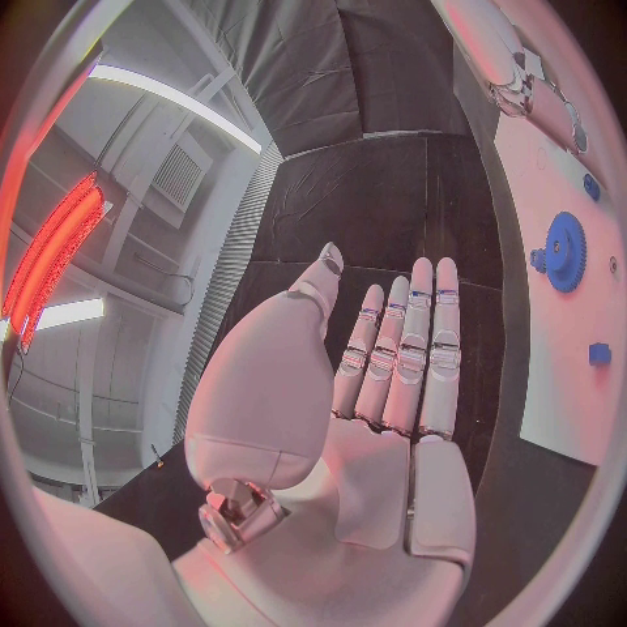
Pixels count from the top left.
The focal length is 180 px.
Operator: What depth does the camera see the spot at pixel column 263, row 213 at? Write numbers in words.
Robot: one hundred eighteen centimetres
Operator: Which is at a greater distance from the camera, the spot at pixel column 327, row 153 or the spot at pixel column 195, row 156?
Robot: the spot at pixel column 195, row 156
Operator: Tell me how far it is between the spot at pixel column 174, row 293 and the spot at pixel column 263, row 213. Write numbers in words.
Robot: one hundred eight centimetres
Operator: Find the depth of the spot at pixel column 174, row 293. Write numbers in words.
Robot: one hundred thirty-seven centimetres
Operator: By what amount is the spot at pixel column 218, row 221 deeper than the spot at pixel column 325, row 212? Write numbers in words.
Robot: fifty-eight centimetres
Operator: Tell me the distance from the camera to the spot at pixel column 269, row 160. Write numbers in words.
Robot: one hundred forty-three centimetres
